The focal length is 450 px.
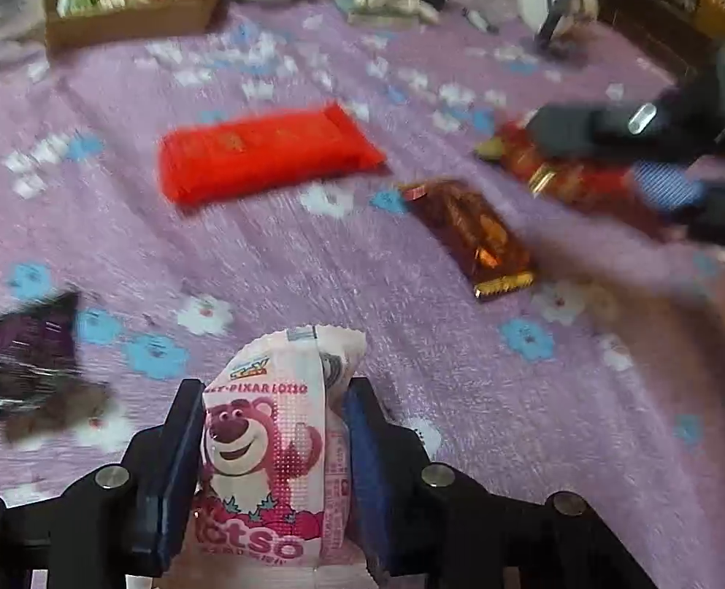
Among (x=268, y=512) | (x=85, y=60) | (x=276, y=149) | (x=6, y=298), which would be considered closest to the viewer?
(x=268, y=512)

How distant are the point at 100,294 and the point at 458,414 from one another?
14.3 cm

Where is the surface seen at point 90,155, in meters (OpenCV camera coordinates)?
(-0.147, -0.077, 0.206)

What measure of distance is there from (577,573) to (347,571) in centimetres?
6.1

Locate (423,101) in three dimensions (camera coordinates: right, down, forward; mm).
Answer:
(45, -128, 283)

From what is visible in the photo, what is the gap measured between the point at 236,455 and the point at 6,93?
0.342 metres

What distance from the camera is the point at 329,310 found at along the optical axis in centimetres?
17.1

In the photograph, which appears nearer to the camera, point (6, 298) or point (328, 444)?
point (328, 444)

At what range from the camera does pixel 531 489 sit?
138mm

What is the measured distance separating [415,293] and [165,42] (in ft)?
1.031

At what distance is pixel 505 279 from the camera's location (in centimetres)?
18.8

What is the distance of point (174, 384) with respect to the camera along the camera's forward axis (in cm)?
14.1

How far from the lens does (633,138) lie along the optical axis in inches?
4.54

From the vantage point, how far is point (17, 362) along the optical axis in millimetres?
114

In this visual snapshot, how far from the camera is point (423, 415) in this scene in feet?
0.495

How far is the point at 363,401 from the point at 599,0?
1.614 meters

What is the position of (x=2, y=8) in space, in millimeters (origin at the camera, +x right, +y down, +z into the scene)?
(-275, -233, 217)

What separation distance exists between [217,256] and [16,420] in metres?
0.104

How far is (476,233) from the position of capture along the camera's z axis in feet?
0.632

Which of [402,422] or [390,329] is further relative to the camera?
[390,329]

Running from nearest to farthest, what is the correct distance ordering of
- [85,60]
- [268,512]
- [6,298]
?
[268,512] < [6,298] < [85,60]

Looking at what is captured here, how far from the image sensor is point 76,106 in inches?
9.25

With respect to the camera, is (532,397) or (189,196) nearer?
(532,397)
